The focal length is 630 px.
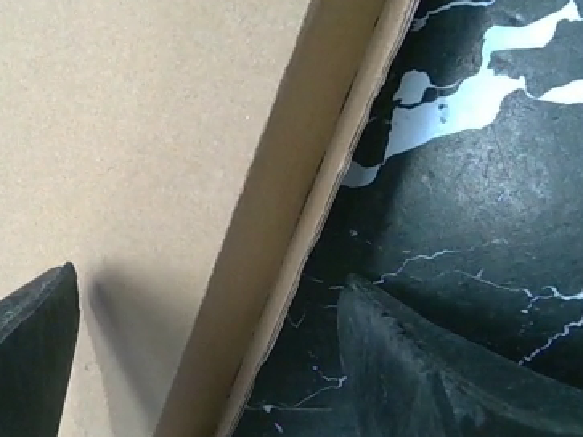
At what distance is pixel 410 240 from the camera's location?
0.148m

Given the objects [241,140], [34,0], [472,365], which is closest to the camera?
[472,365]

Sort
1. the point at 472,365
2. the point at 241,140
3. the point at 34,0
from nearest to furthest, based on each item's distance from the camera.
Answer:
the point at 472,365, the point at 241,140, the point at 34,0

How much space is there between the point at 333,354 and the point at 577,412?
8.6cm

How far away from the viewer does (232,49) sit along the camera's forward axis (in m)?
0.128

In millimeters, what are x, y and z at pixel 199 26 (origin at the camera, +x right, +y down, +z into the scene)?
(-19, -40, 131)

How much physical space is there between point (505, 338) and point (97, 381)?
95 millimetres

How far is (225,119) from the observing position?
0.130 metres

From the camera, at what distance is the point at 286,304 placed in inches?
5.40

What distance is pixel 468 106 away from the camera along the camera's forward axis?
0.462 feet

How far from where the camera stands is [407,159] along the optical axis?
0.483ft

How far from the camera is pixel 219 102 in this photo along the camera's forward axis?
13.0cm

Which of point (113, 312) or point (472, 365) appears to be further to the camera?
point (113, 312)

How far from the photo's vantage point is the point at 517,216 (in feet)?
0.452

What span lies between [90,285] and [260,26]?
0.242 ft

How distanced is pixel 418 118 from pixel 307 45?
3.5 centimetres

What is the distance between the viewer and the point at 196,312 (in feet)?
0.446

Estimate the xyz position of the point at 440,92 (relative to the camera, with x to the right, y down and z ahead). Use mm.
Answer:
(32, -28, 143)

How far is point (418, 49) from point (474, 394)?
0.087 metres

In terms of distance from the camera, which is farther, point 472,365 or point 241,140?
point 241,140

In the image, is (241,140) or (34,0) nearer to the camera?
(241,140)

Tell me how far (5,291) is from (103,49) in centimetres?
7.3

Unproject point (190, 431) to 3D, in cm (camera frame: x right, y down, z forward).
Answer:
(-2.5, 5.2, 15.4)
